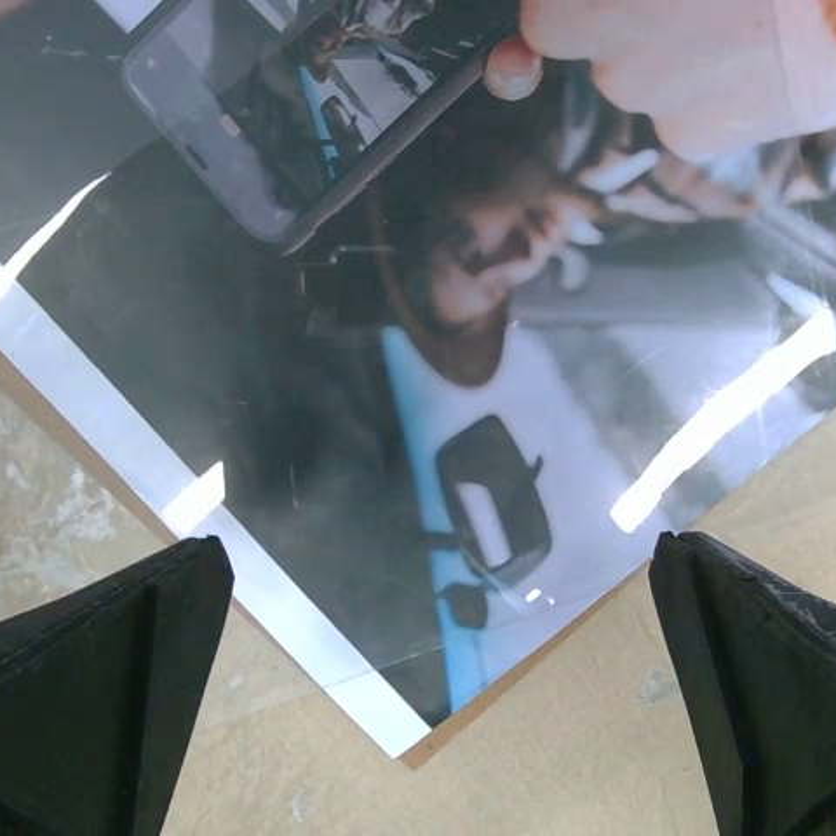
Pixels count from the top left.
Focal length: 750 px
Q: Tell me the sideways distance I'd have to cover to line up with the phone. In mm, please. Roughly is fine. Spell it out.
A: left by forty-seven millimetres
Q: How far does the TCP still need to travel forward to reach the level of the phone? In mm, please. Roughly is fine. Spell it out.
A: one hundred thirty millimetres
